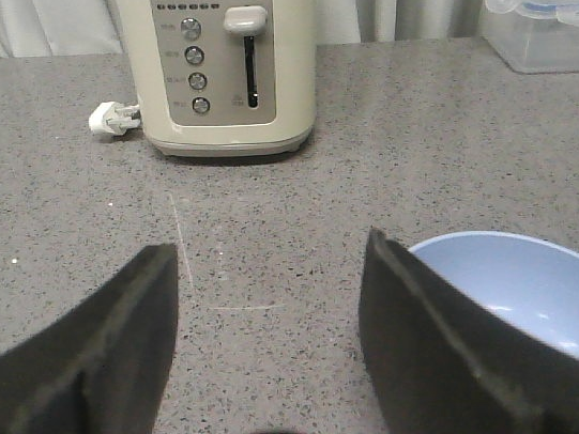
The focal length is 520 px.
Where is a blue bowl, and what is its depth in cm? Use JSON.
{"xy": [523, 283], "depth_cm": 28.5}
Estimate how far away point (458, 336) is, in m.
0.08
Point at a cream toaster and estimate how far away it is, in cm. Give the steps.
Pixel: (211, 37)
Endpoints: (122, 37), (315, 40)
Apparent span = sqrt((315 - 122)**2 + (40 - 37)**2) = 193 px
Physical span ~ 14.2 cm
Distance from the camera = focal length * physical span / apparent span = 520 * 14.2 / 193 = 38.3 cm
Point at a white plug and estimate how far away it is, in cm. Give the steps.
Pixel: (112, 117)
Endpoints: (110, 102), (118, 136)
Apparent span = sqrt((118 - 110)**2 + (136 - 102)**2) = 35 px
Physical span ~ 3.2 cm
Distance from the camera = focal length * physical span / apparent span = 520 * 3.2 / 35 = 47.5 cm
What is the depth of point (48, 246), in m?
0.37
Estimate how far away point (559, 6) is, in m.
0.50
